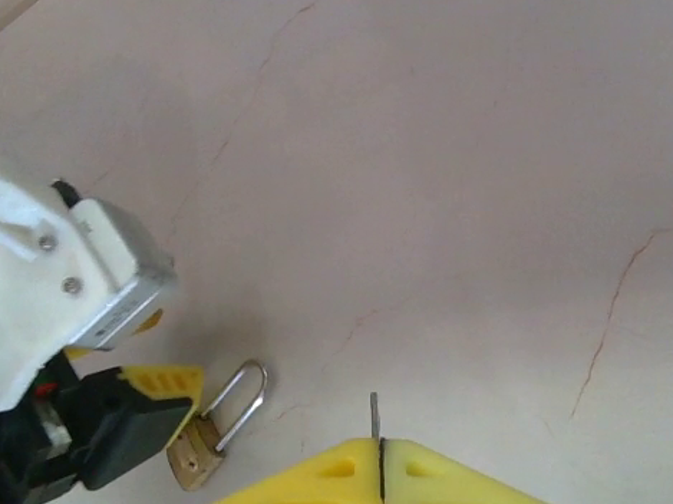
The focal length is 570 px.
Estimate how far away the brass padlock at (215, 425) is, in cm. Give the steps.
True size ~ 7.1 cm
Edge pixels: (177, 478), (262, 364)
Size in pixels = sqrt((262 - 177)**2 + (478 - 364)**2) = 142 px
Distance from the camera = focal length * true size / size in pixels = 570 * 7.1 / 142 = 28.5 cm
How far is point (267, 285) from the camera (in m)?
0.30
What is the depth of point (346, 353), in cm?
26.0
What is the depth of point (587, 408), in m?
0.20
